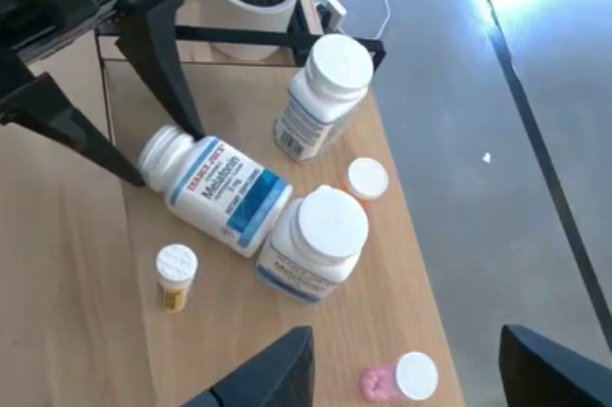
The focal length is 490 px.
With the gripper at the image centre, which of its sides is more likely to bump the pink vial, left or right?
=> right
To carry something from the white bottle at column 226, row 193 over to the pink vial, which direction in the camera image does the arm travel, right or left?
=> right
